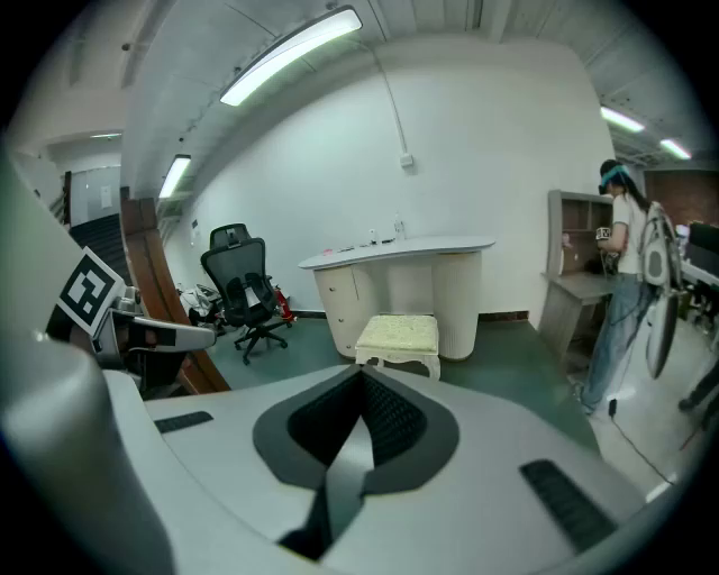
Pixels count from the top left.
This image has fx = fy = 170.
Operator: The spot at 321,202 — depth? No need to be exact.
Robot: Roughly 132 centimeters
Operator: Work out how far the spot at 360,225 is from the camera's viewpoint. No need to be exact.
Robot: Roughly 128 centimeters
Operator: From this vantage point, how far off is the spot at 287,284? No need to be exact.
Robot: Roughly 180 centimeters
Operator: If I drew a straight line from the spot at 321,202 to the spot at 458,153, how long would it be? No need to be exact.
Robot: Roughly 110 centimeters
